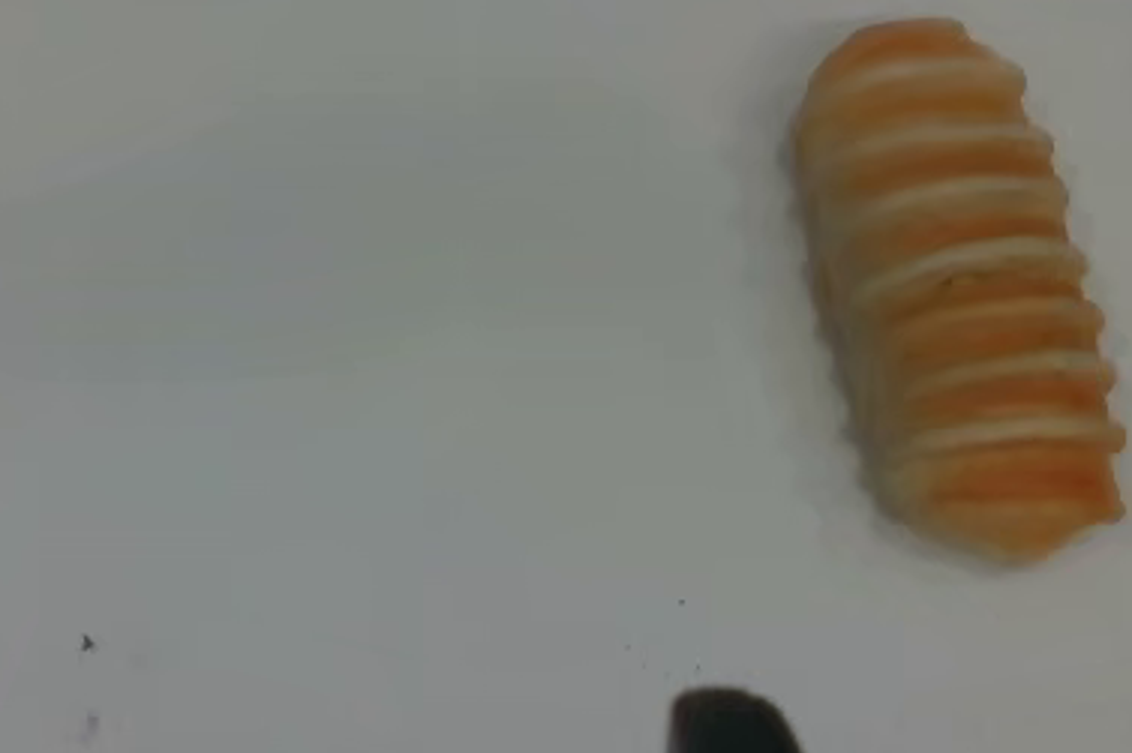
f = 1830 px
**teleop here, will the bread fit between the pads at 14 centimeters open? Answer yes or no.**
Yes.

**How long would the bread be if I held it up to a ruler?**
14.8 centimeters.

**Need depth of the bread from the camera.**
45.3 centimeters.

